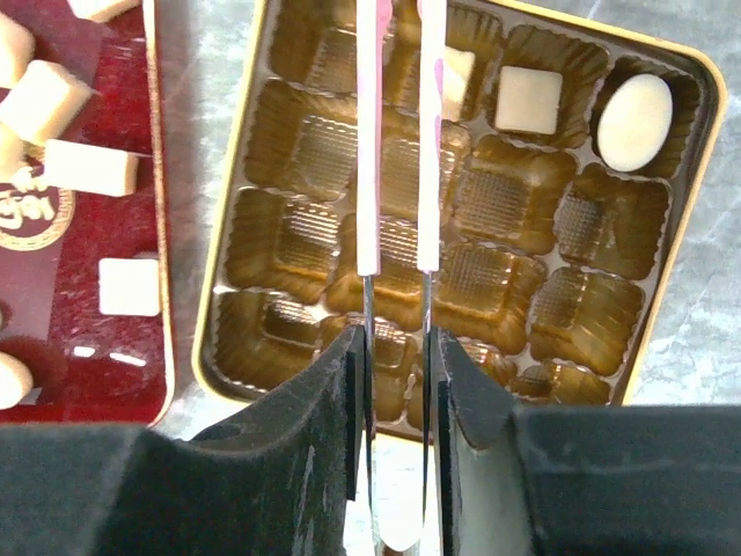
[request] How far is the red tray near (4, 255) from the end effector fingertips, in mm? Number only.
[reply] 235
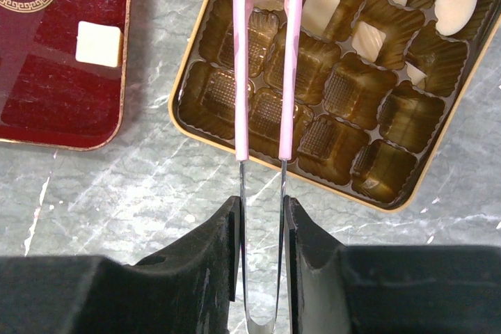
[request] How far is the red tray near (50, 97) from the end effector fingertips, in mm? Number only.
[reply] 197
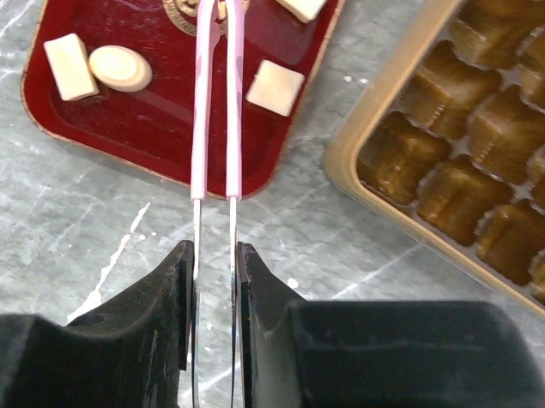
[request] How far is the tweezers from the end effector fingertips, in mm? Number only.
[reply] 91
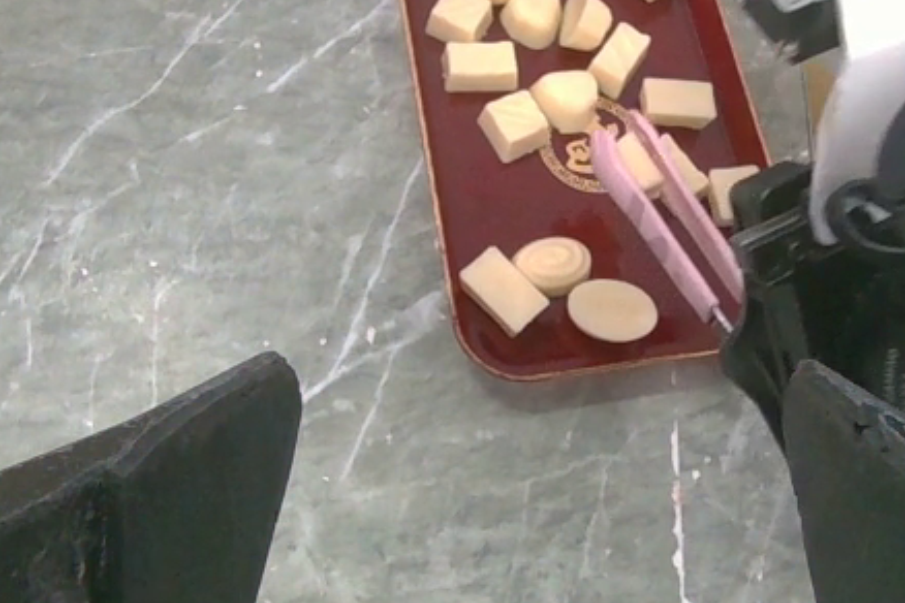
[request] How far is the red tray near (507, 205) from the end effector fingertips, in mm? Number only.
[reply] 276
